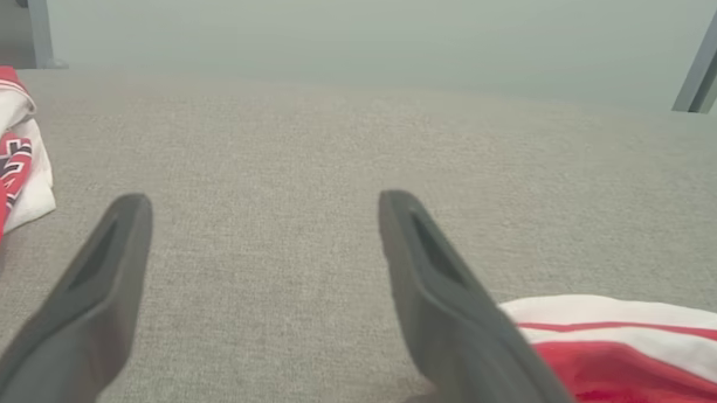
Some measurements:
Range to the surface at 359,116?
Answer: Approx. 48.5 centimeters
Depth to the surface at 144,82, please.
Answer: Approx. 50.1 centimeters
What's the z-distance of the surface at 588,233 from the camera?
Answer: Approx. 38.1 centimeters
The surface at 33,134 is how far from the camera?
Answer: Approx. 38.7 centimeters
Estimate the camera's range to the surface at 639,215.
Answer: Approx. 40.6 centimeters
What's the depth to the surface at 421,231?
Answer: Approx. 9.7 centimeters
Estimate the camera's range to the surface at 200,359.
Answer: Approx. 26.3 centimeters
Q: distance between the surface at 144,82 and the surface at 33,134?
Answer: Approx. 13.5 centimeters
